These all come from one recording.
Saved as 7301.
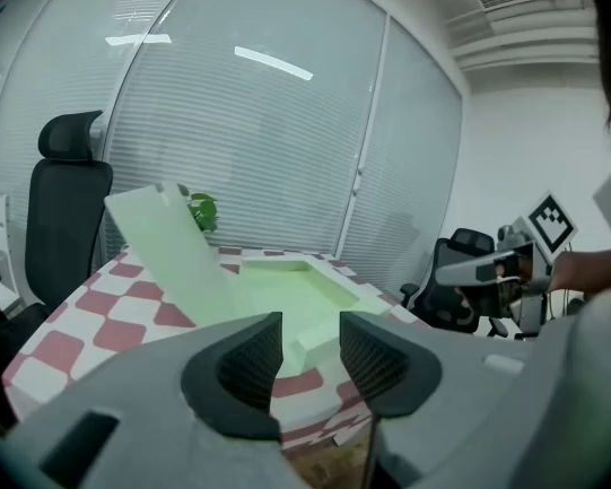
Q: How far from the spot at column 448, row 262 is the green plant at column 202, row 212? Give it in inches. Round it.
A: 60
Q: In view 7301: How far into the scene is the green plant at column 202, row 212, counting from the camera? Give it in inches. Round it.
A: 18
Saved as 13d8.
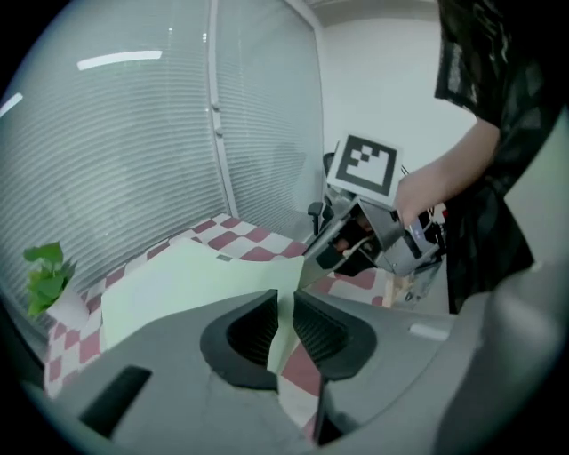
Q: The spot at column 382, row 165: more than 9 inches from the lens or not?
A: no
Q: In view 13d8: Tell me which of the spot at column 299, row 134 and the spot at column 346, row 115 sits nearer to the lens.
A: spot at column 299, row 134
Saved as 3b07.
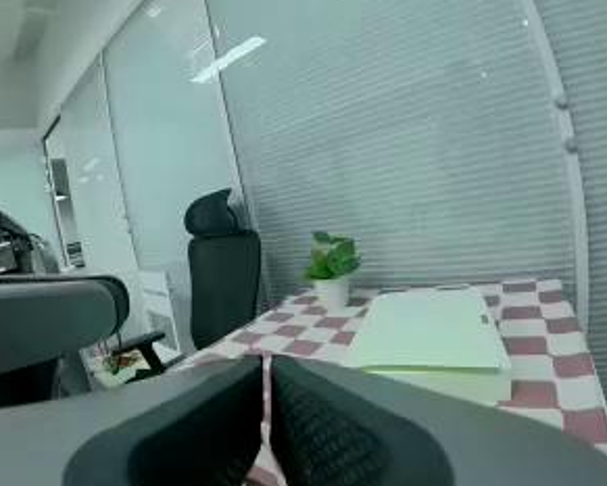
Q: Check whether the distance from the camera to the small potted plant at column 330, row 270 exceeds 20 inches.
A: yes
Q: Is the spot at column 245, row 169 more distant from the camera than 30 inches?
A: yes
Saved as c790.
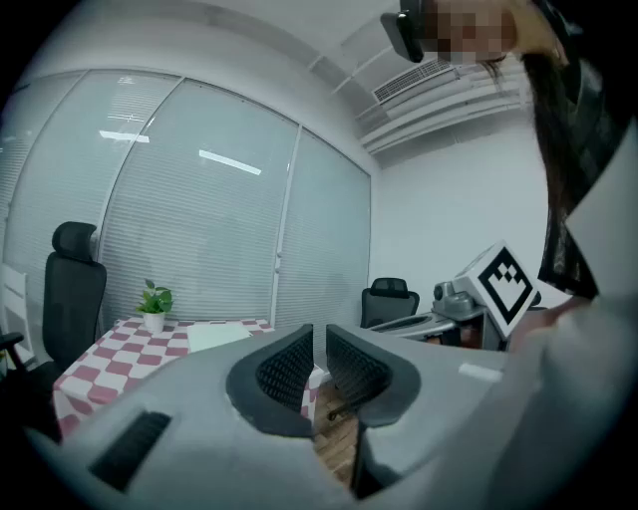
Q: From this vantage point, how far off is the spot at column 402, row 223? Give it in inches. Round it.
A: 67
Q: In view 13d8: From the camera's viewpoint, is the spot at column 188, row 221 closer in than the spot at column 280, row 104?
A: yes
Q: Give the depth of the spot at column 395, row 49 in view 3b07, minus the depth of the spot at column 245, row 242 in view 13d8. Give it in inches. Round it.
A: 18
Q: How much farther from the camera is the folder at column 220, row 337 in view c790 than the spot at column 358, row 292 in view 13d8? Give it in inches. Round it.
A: 11
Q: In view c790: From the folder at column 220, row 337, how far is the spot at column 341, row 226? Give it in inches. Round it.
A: 51
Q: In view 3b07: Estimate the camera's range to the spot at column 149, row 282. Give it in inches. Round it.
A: 63
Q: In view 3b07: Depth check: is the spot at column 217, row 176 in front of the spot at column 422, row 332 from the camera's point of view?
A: no
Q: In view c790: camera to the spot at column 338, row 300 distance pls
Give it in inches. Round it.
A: 55
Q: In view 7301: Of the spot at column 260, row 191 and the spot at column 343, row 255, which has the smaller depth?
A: spot at column 260, row 191
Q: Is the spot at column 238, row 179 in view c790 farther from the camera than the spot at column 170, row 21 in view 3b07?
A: no
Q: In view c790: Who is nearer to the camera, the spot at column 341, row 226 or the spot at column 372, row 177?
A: spot at column 341, row 226
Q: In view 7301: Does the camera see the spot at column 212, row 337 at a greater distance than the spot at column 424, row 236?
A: no
